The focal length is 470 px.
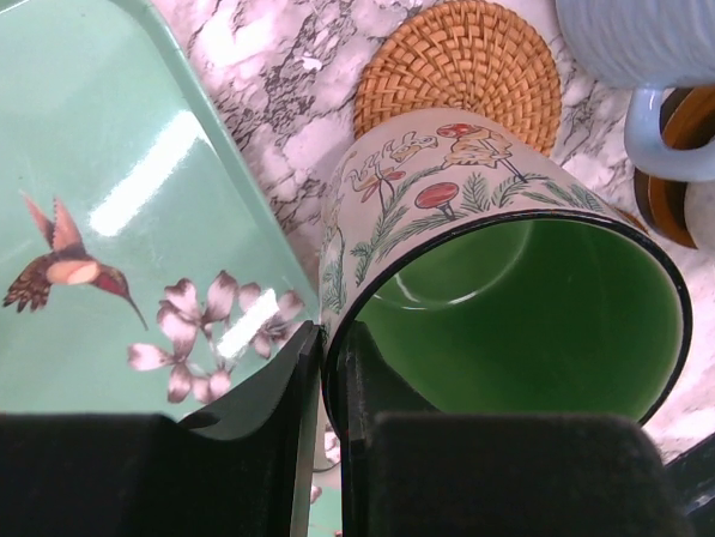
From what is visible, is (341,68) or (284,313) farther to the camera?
(284,313)

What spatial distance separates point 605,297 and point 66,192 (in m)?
0.230

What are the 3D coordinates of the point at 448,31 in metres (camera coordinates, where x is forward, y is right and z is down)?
(0.217, 0.042, -0.110)

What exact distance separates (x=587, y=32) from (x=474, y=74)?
0.165 ft

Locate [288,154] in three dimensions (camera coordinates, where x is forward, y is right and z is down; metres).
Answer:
(0.231, -0.034, -0.056)

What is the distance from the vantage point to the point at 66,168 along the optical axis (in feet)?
0.696

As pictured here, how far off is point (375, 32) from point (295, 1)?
3.8cm

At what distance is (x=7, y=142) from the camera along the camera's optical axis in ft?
0.669

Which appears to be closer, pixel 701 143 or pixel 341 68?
pixel 341 68

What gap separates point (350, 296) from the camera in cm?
12.0

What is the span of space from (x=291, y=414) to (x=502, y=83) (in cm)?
20.9

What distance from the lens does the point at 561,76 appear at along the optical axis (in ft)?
0.786

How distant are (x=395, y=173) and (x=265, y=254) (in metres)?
0.115

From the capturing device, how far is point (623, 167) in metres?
0.265

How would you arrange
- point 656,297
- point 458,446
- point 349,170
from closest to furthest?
point 458,446 < point 656,297 < point 349,170

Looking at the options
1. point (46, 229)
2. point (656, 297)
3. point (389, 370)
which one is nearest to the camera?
point (389, 370)

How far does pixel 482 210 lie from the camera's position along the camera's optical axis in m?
0.112

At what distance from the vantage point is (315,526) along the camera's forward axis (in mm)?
84

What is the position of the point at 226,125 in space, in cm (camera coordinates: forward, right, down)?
(22.1, -6.2, -6.7)

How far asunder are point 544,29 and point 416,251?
18.2cm

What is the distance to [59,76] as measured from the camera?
19.8 centimetres

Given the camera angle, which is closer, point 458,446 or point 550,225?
point 458,446

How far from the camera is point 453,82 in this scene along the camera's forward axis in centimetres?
22.6
